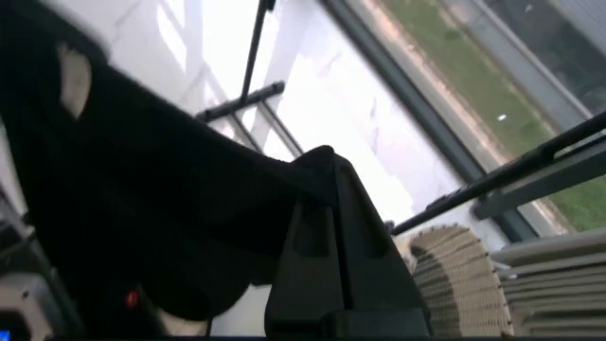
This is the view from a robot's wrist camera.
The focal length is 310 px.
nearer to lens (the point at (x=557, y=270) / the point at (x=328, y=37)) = The point at (x=557, y=270)
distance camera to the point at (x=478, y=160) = 1.3 meters
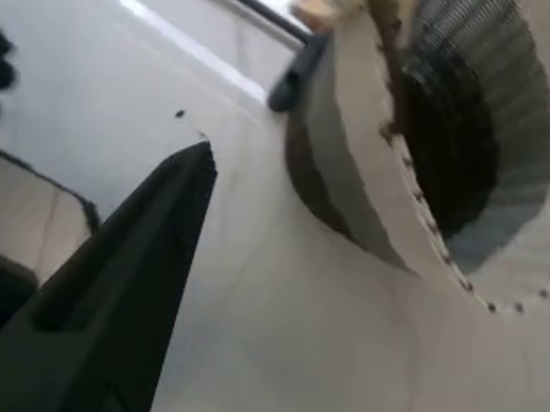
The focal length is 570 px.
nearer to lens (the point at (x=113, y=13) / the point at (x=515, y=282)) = The point at (x=515, y=282)
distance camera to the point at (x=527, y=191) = 0.8 meters
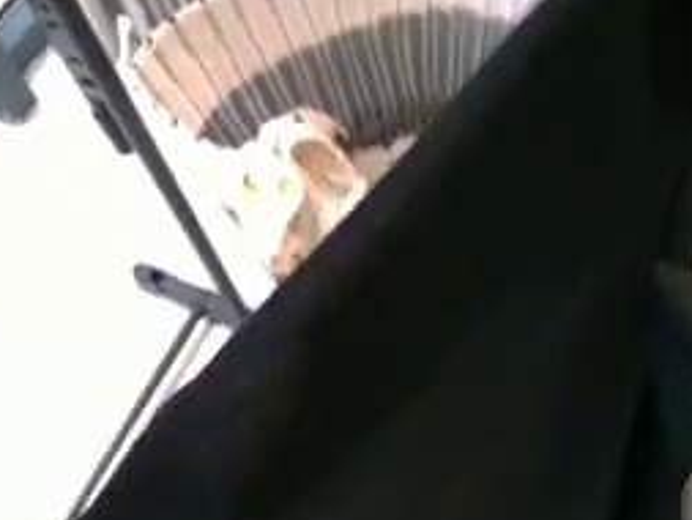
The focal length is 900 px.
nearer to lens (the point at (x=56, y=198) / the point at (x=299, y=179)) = The point at (x=299, y=179)
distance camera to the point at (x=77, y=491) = 1.1 meters
